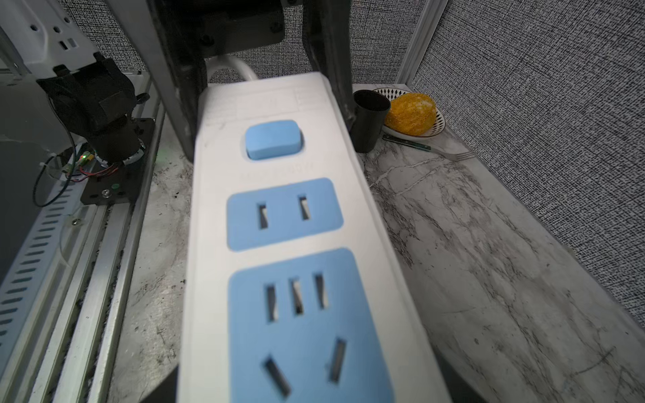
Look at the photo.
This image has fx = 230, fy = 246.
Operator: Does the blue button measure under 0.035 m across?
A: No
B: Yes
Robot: B
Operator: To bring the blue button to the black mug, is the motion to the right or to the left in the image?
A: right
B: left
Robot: A
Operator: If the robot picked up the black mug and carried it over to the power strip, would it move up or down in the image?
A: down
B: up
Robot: A
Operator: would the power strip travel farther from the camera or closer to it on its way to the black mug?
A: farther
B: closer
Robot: A
